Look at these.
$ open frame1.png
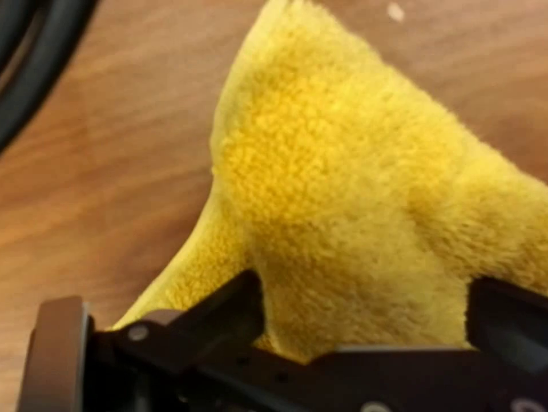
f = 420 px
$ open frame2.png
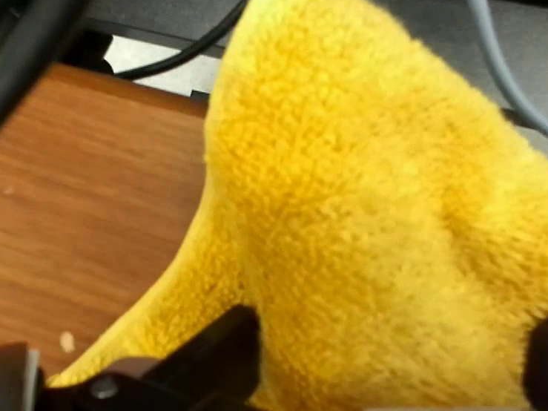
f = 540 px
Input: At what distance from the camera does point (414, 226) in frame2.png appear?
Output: Approximately 130 millimeters
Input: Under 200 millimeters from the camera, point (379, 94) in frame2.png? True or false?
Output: True
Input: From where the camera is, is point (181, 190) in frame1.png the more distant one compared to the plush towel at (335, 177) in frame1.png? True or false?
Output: True
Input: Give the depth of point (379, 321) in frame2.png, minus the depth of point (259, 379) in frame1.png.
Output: 51 millimeters
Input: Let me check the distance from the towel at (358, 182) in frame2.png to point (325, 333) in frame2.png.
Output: Approximately 37 millimeters
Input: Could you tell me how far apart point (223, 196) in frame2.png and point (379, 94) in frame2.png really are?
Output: Approximately 45 millimeters
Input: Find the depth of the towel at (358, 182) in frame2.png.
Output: Approximately 129 millimeters
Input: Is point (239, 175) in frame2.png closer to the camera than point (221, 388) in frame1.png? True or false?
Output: False
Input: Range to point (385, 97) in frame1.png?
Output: Approximately 134 millimeters
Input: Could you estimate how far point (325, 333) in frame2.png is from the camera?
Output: Approximately 130 millimeters
